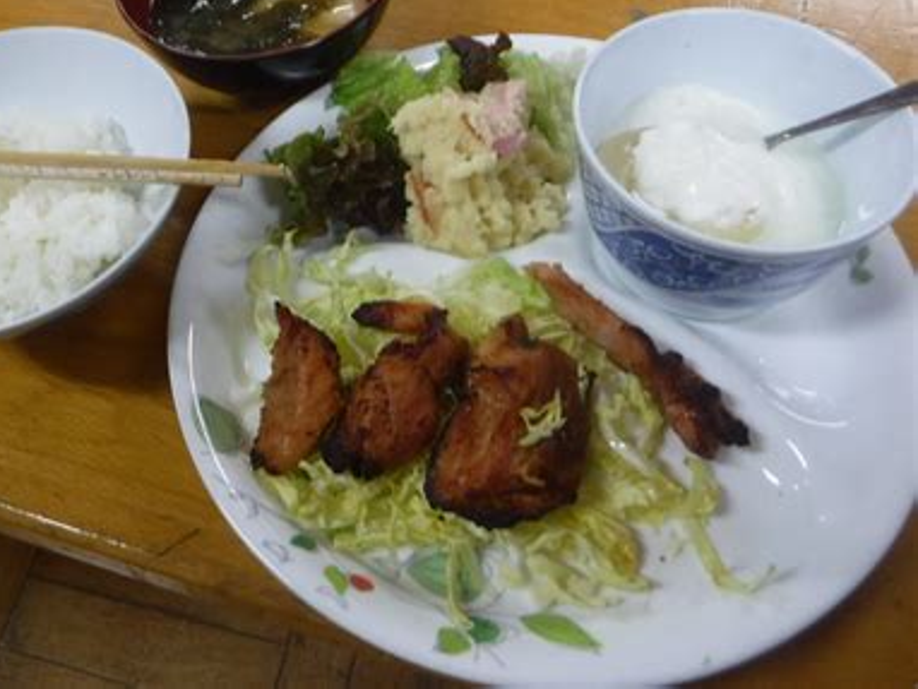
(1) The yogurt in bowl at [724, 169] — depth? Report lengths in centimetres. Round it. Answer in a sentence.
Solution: The camera sees the yogurt in bowl at [724, 169] at a depth of 35 cm.
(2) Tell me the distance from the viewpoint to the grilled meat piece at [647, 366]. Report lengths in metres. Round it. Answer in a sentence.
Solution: The camera is separated from the grilled meat piece at [647, 366] by 0.35 m.
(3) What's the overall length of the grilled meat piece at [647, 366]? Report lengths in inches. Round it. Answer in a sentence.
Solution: The maximum extent of the grilled meat piece at [647, 366] is roughly 3 in.
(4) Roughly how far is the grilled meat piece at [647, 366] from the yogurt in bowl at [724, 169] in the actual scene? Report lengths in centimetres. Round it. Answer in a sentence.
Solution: The yogurt in bowl at [724, 169] lies at a distance from the grilled meat piece at [647, 366] of about 6 cm.
